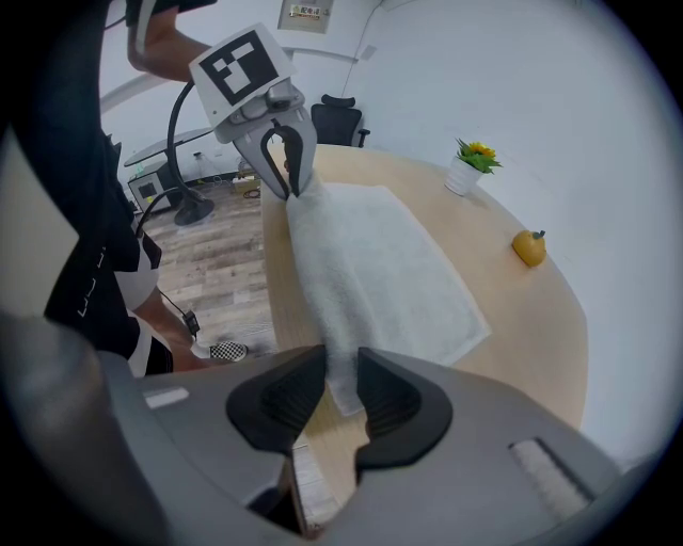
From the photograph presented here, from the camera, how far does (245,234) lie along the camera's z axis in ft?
3.718

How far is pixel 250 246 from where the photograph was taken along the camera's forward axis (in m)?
1.065

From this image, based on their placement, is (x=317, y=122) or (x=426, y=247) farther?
(x=317, y=122)

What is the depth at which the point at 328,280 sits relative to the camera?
14.3cm

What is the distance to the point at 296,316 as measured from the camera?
12.0 cm

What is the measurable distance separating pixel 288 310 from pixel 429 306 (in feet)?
0.433

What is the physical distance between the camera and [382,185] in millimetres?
311

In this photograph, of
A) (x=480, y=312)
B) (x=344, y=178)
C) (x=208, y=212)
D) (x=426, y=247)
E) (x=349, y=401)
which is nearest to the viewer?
(x=349, y=401)

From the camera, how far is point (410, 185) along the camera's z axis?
0.351 metres

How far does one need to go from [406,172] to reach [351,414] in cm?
53.5

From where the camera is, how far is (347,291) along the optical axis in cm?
13.9

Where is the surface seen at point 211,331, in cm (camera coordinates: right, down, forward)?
(-71.4, 32.9, 68.1)

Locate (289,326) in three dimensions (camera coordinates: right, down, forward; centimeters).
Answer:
(-4.2, 4.3, 11.4)

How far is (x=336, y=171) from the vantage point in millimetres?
314

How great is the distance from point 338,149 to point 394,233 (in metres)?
0.404

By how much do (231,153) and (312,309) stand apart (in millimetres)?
2295

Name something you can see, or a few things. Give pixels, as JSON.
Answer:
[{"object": "wall plaque", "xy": [306, 14]}]

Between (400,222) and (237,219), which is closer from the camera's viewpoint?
(400,222)
